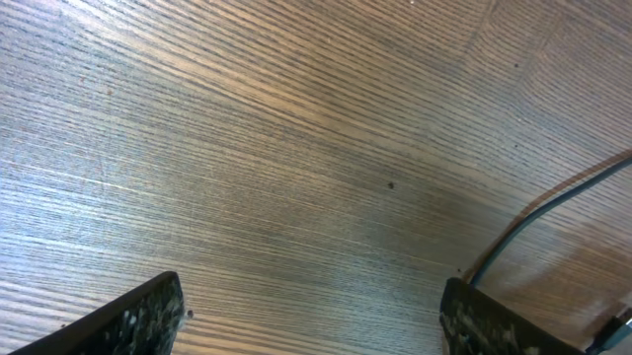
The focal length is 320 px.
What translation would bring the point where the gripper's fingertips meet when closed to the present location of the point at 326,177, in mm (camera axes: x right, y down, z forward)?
(6, -34, 70)

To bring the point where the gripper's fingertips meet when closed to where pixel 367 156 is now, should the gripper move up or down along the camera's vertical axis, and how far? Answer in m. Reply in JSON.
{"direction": "up", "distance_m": 0.045}

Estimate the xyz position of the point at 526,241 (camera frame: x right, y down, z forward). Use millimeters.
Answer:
(136, 41, 207)

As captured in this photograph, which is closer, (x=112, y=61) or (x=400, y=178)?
(x=112, y=61)

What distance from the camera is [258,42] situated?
0.451 ft

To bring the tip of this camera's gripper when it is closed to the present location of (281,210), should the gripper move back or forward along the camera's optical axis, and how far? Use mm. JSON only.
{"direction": "forward", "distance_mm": 72}

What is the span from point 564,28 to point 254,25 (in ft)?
0.51

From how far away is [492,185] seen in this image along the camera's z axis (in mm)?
186

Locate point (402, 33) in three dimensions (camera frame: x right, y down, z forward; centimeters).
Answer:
(3.9, -6.7, 14.7)

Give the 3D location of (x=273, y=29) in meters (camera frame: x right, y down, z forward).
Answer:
(-0.019, -0.064, 0.137)

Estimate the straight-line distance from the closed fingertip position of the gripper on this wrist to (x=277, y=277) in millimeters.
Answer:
91

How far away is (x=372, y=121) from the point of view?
0.16 m

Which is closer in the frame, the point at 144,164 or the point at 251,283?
the point at 144,164

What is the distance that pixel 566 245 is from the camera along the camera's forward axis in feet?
0.70

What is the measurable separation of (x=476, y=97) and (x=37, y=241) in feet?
0.74

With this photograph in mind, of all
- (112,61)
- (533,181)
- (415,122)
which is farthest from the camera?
(533,181)

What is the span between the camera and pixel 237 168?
155 mm

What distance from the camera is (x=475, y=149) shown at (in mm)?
176

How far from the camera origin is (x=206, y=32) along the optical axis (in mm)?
133

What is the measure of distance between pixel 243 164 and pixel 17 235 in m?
0.11

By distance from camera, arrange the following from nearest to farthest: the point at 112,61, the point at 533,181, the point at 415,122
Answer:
the point at 112,61
the point at 415,122
the point at 533,181

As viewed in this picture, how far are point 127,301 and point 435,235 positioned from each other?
16.5 centimetres

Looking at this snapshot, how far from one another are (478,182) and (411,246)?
0.05m

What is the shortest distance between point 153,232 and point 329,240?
9.0 centimetres

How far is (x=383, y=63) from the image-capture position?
0.494 ft

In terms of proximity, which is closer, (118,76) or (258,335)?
(118,76)

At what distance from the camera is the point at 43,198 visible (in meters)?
0.14
